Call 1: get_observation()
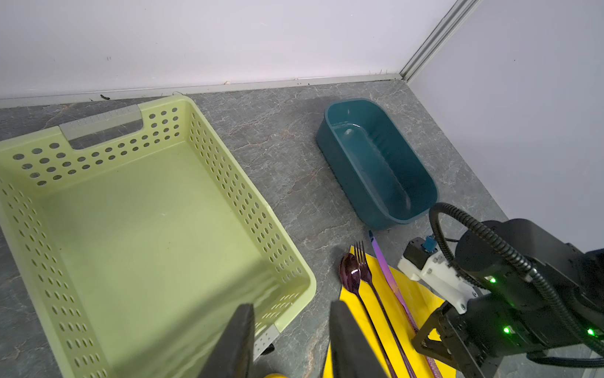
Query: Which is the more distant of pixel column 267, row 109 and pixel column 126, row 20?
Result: Pixel column 267, row 109 is farther.
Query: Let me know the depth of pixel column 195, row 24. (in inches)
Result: Its depth is about 14.9 inches.
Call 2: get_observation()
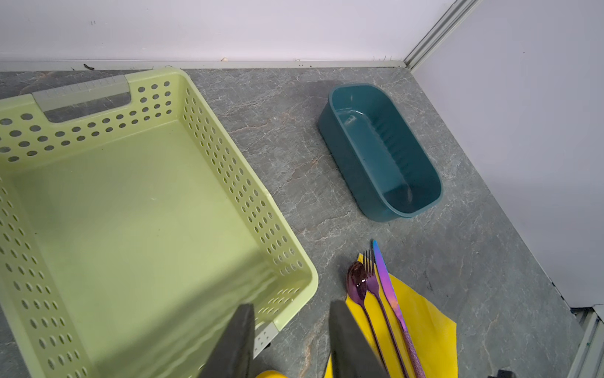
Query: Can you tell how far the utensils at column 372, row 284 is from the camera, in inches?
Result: The utensils at column 372, row 284 sits about 15.3 inches away.
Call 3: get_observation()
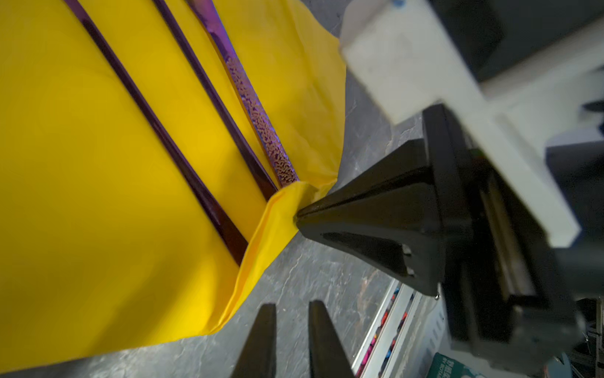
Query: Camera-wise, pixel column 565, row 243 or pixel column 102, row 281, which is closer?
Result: It's pixel column 565, row 243.
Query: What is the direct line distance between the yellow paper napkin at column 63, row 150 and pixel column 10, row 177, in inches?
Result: ~0.7 inches
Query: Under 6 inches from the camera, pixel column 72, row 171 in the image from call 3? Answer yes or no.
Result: yes
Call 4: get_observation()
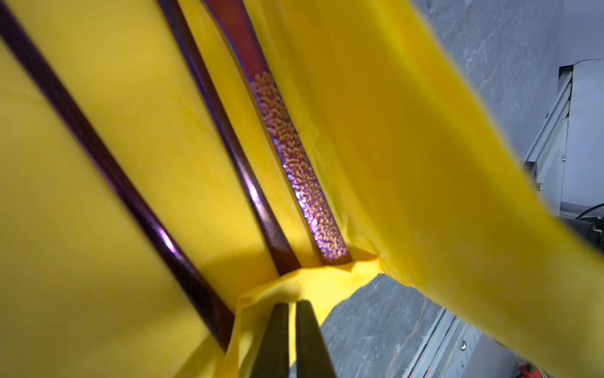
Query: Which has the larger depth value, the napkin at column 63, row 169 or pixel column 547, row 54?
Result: Pixel column 547, row 54, it's more distant.
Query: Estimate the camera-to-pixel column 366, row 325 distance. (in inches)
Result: Its depth is about 6.3 inches.
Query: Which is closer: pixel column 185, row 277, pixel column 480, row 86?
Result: Pixel column 185, row 277, by the look of it.
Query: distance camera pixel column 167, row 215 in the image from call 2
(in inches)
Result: Looks like 11.7 inches.
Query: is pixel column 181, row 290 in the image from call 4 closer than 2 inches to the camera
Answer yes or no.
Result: no
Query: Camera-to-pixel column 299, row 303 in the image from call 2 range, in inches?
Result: Around 9.8 inches.
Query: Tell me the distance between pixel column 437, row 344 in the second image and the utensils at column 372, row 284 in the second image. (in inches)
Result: Looks like 5.1 inches.
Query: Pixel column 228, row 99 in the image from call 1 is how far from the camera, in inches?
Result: 18.3 inches or so.
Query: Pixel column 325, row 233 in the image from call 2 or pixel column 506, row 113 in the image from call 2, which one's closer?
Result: Pixel column 325, row 233 in the image from call 2 is closest.
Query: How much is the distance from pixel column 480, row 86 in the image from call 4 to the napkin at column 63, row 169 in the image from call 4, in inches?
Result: I'd say 10.3 inches.
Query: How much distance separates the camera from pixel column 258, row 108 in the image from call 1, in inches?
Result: 19.0 inches, roughly.
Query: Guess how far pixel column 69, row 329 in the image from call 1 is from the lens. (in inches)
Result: I'd estimate 8.1 inches.
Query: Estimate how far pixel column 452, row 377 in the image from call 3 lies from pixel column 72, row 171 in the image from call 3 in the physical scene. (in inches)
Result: Approximately 14.0 inches.
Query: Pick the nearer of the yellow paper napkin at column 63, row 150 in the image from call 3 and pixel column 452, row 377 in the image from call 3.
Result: Closer: the yellow paper napkin at column 63, row 150 in the image from call 3
